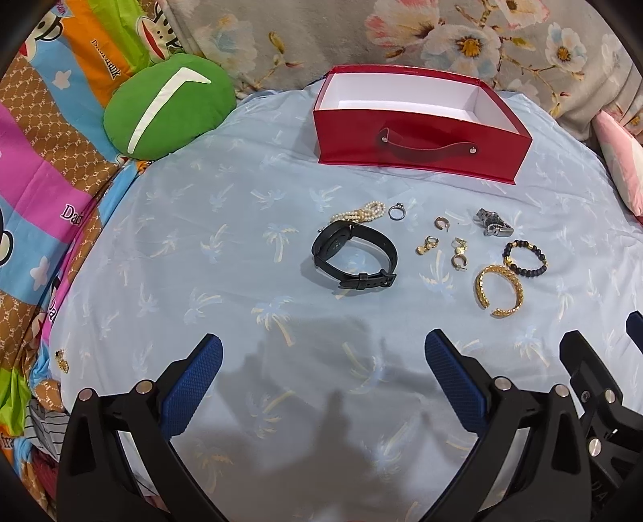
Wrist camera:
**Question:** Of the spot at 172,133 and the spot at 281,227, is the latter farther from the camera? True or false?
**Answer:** False

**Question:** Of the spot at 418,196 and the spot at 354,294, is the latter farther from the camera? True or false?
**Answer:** False

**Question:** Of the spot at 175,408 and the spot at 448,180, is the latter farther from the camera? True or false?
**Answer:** True

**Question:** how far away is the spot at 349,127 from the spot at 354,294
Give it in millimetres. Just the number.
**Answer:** 222

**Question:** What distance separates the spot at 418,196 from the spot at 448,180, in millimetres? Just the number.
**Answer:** 73

